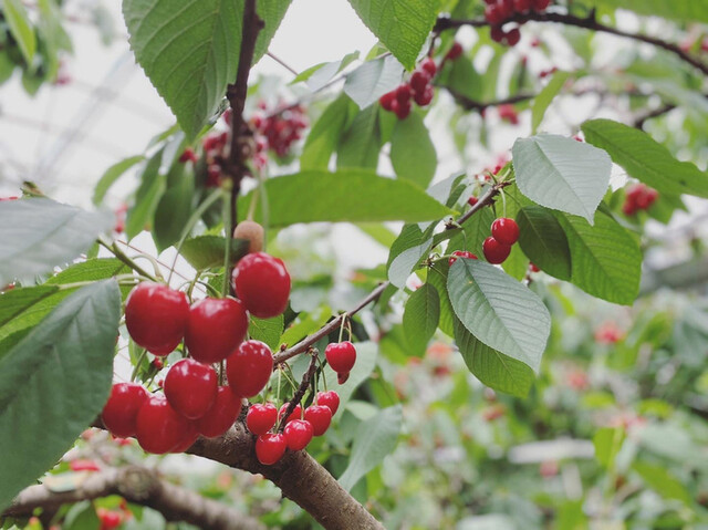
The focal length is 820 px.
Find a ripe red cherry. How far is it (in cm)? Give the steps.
Position in the image: (156, 317)
Opposite edges: (147, 282), (166, 354)
Apparent span = √((166 - 147)² + (354 - 282)²) = 74 px
Real span ≈ 2.4 cm
Distance from the camera = focal length × real span / apparent span = 820 × 2.4 / 74 = 26.6 cm
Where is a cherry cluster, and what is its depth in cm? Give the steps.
Position in the image: (204, 347)
Opposite edges: (137, 438), (272, 257)
Apparent span = √((272 - 137)² + (438 - 257)²) = 226 px
Real span ≈ 7.5 cm
Distance from the camera = focal length × real span / apparent span = 820 × 7.5 / 226 = 27.2 cm
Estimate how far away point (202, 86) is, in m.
0.298
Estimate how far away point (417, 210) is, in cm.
24.4
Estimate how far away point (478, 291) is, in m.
0.352
